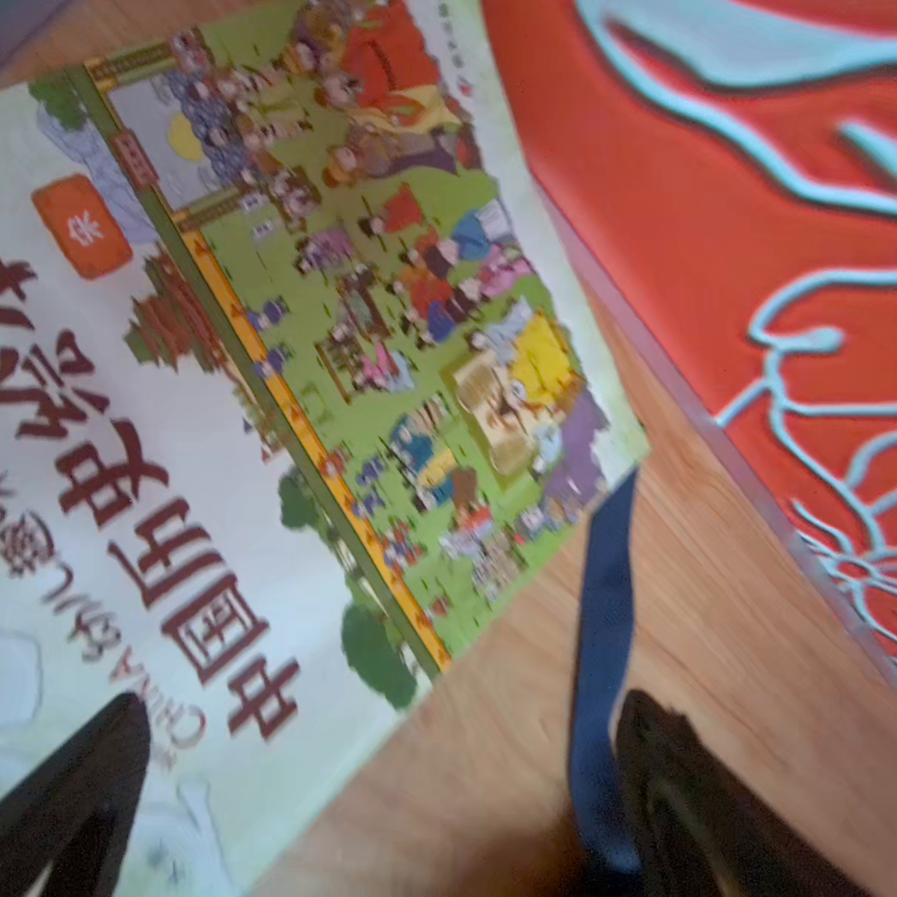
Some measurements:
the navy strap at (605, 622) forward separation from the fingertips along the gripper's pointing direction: 97 millimetres
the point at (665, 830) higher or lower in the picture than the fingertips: lower
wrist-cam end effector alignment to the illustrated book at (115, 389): left by 65 millimetres, up by 40 millimetres
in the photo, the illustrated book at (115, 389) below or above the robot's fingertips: above
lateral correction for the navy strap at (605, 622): right
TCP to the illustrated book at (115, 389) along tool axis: 59 millimetres
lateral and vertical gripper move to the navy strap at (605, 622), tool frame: right by 99 millimetres, down by 77 millimetres
